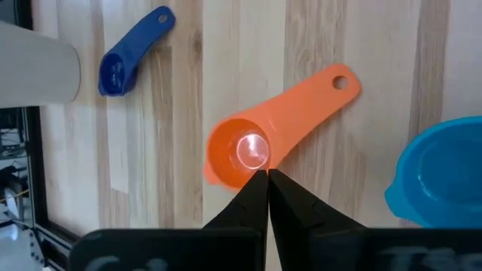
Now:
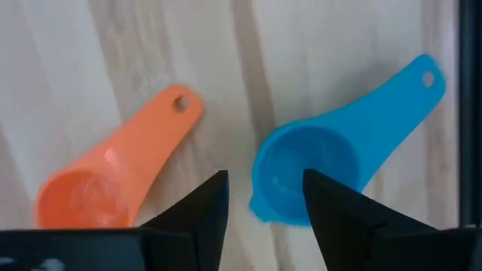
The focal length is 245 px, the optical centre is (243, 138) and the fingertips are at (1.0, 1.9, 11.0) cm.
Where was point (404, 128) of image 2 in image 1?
out of view
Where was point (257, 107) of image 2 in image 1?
[422, 100]
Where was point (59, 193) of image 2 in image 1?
[225, 135]
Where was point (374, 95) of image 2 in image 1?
out of view
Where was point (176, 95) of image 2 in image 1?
[338, 73]
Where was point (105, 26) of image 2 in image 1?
[294, 10]
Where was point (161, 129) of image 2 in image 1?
[316, 100]
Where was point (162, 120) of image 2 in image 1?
[319, 92]
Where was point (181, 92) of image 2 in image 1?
[342, 72]
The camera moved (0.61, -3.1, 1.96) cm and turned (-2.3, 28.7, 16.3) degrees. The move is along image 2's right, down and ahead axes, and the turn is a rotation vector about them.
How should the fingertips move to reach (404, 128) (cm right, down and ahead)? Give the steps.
Match in image 1: out of view, so can't triangulate
Estimated depth ~ 15.3 cm
Right of the camera = (x - centre x) * depth / focal length = (404 - 243) * 15.3 / 245 = 10.1 cm
Down from the camera = (y - centre y) * depth / focal length = (128 - 138) * 15.3 / 245 = -0.6 cm
Offset = (right, down, depth) - fingertips = (10.1, -0.6, 15.3) - (1.0, 1.9, 11.0) = (9.1, -2.5, 4.3) cm
Is that point where the fingertips would close? no
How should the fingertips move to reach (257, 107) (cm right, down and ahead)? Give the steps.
Match in image 1: (422, 100)
Lens distortion: small
Corrected for the turn = (422, 100) rotated by (2.3, -28.7, -16.3) degrees = (262, 73)
Disparity in y = 73 - 107 = -34 px
Pixels from centre = 73 - 138 = -65 px
Depth = (focal length * move down - pixels from centre * move ahead) / disparity = (245 * (-3.1) - (-65) * 1.96) / (-34) = (-759.5 - (-127.4)) / (-34) = -632.1 / (-34) = 18.6 cm
Right of the camera = (x - centre x) * depth / focal length = (257 - 243) * 18.6 / 245 = 1.1 cm
Down from the camera = (y - centre y) * depth / focal length = (107 - 138) * 18.6 / 245 = -2.4 cm
Offset = (right, down, depth) - fingertips = (1.1, -2.4, 18.6) - (1.0, 1.9, 11.0) = (0.1, -4.3, 7.6) cm
Is that point where the fingertips would close? no
